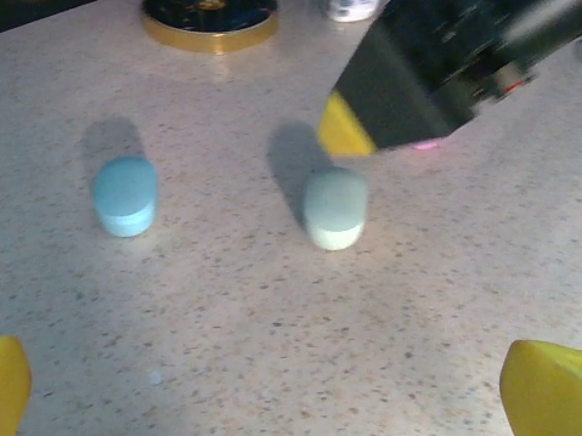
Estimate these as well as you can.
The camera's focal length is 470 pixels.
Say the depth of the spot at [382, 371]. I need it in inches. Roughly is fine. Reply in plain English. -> The distance from the camera to the spot at [382, 371] is 10 inches.
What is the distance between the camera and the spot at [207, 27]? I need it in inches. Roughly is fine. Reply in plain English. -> The camera sees the spot at [207, 27] at a depth of 19 inches.
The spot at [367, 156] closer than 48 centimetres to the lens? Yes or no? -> yes
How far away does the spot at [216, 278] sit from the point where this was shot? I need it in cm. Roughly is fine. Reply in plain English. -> The spot at [216, 278] appears at a camera distance of 29 centimetres.
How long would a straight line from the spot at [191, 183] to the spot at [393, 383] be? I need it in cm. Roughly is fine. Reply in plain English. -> The distance of the spot at [191, 183] from the spot at [393, 383] is about 19 centimetres.
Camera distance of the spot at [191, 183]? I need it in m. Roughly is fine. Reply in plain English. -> The distance from the camera to the spot at [191, 183] is 0.35 metres.
